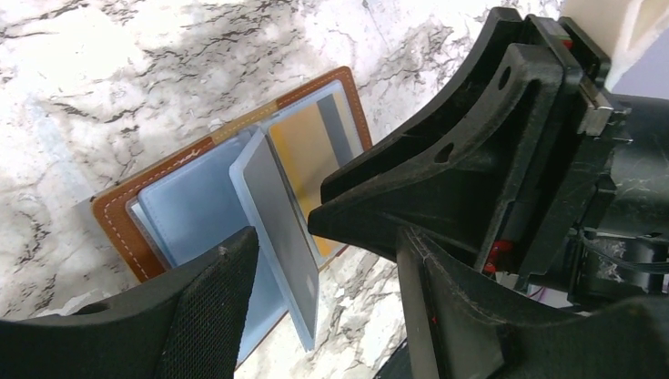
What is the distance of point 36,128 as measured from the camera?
5.62 inches

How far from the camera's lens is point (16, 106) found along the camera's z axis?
13.9 cm

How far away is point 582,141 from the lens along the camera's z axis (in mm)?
116

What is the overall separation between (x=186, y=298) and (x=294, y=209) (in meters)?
0.125

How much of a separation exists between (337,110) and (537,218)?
131 millimetres

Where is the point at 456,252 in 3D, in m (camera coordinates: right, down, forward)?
(0.051, 0.027, 0.165)

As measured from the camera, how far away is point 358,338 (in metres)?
0.277

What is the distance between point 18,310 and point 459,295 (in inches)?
6.09

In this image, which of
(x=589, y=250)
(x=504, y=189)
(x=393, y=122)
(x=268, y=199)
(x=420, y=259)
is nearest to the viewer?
(x=420, y=259)

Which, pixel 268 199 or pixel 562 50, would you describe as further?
pixel 268 199

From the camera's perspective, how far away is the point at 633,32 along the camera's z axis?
4.37 inches

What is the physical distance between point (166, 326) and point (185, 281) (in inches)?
0.70

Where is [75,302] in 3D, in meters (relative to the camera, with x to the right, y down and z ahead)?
(-0.102, 0.044, 0.157)

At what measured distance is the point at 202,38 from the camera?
0.181 metres

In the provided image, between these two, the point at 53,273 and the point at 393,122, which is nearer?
the point at 53,273

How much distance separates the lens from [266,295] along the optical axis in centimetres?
19.8

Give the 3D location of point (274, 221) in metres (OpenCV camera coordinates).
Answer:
(-0.025, 0.013, 0.166)

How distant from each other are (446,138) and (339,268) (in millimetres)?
136

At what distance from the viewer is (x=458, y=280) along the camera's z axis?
0.296ft

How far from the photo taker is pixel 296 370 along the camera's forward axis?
240 mm

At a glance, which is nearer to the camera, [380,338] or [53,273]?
[53,273]

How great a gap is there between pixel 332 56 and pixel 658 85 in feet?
1.745

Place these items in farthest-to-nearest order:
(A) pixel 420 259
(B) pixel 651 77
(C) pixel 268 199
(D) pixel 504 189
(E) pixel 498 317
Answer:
1. (B) pixel 651 77
2. (C) pixel 268 199
3. (D) pixel 504 189
4. (A) pixel 420 259
5. (E) pixel 498 317
